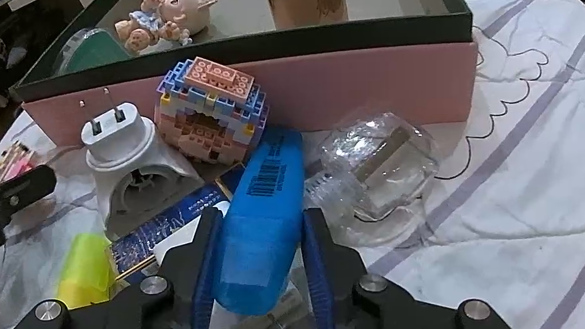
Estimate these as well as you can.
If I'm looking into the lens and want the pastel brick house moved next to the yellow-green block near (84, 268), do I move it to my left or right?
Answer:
right
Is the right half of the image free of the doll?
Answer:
yes
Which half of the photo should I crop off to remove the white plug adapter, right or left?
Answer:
left
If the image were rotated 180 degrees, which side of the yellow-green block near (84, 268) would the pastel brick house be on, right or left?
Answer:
left
